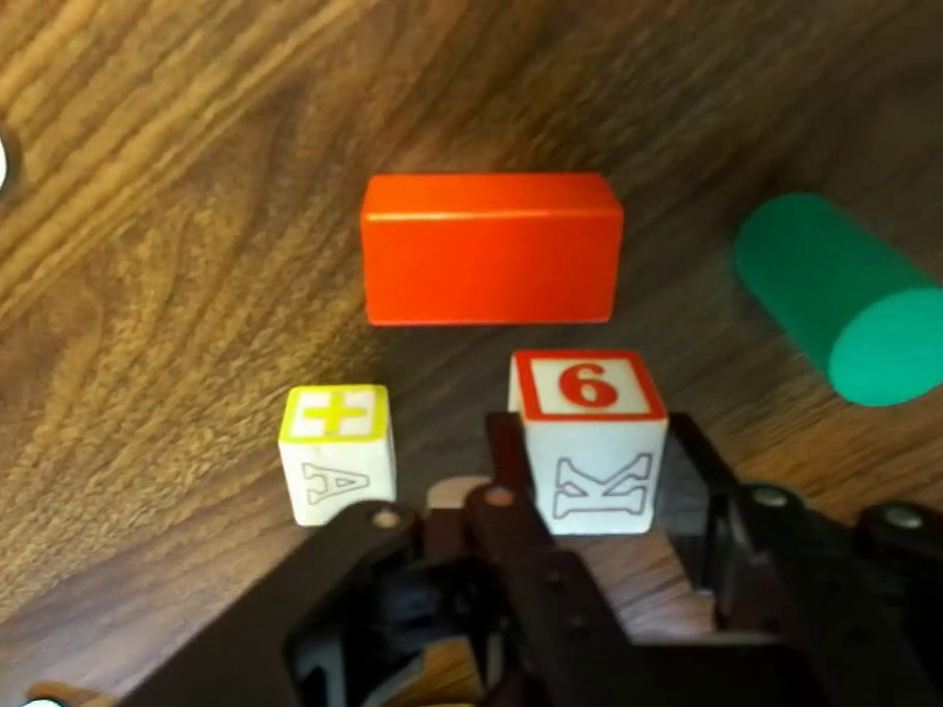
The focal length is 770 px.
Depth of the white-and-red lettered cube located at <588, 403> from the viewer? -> I'd estimate 6.4 in.
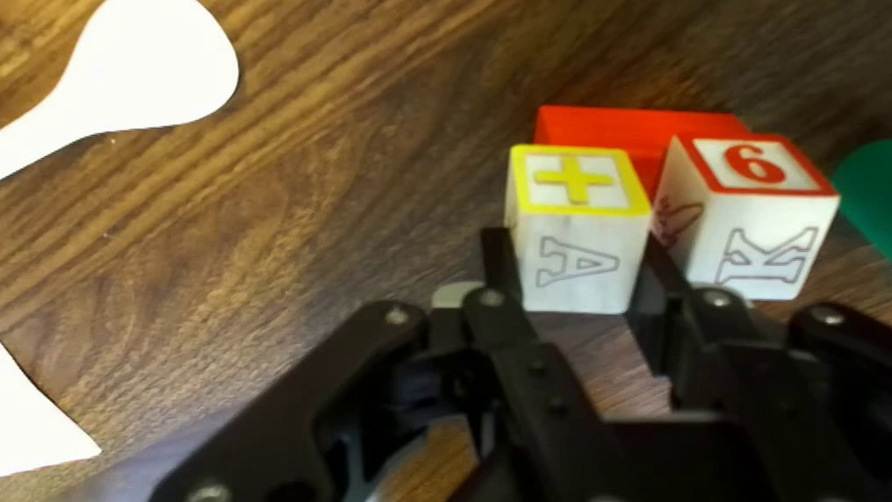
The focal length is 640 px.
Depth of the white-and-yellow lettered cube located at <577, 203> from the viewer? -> I'd estimate 5.7 in.
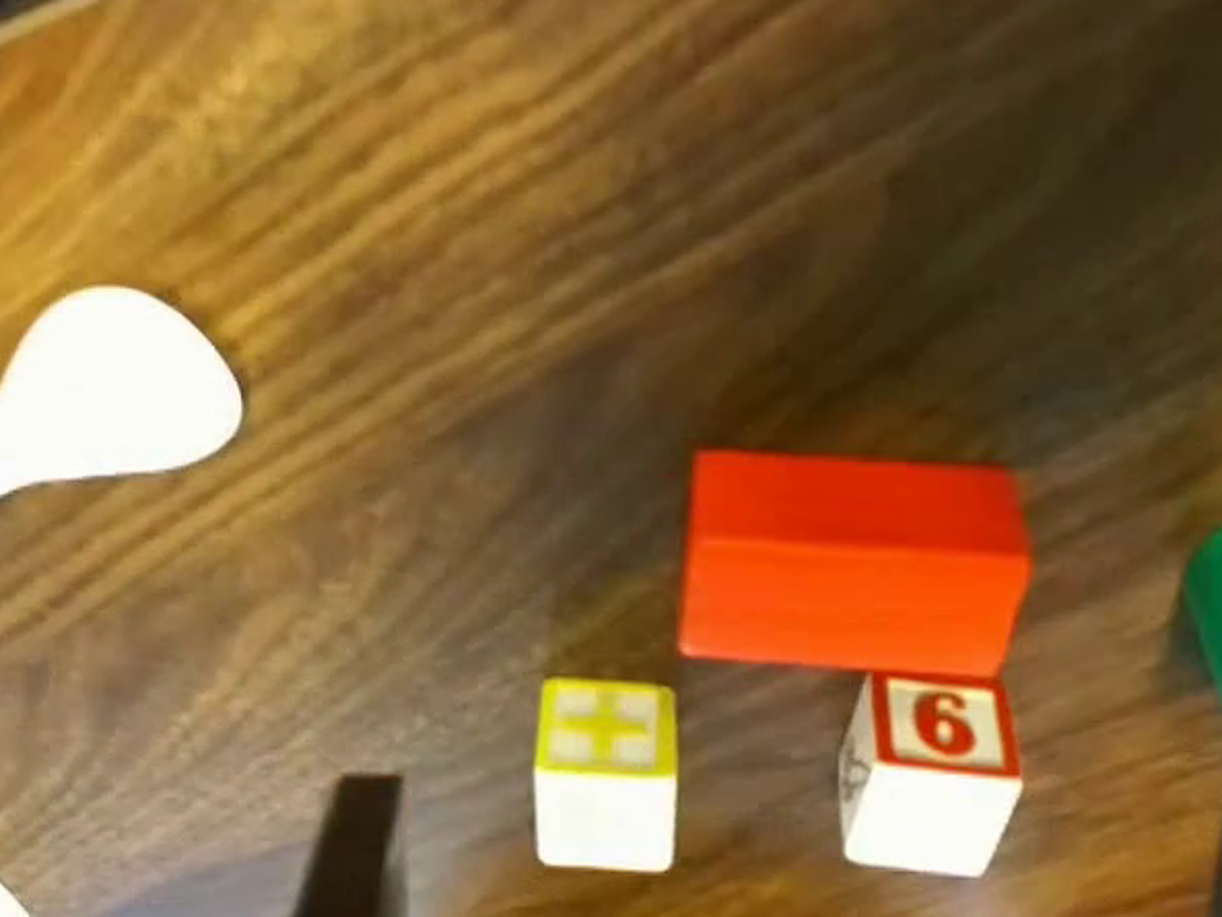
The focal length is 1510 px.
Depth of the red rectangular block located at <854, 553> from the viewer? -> I'd estimate 10.5 in.
